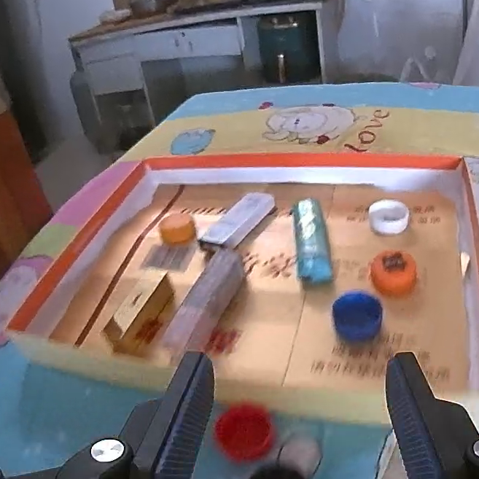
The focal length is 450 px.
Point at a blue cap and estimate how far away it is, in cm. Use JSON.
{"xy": [357, 314], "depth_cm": 25.9}
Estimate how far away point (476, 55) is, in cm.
137.0
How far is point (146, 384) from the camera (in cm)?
23.9
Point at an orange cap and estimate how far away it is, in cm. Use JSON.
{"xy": [394, 268], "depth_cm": 28.4}
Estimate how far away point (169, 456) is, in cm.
7.9
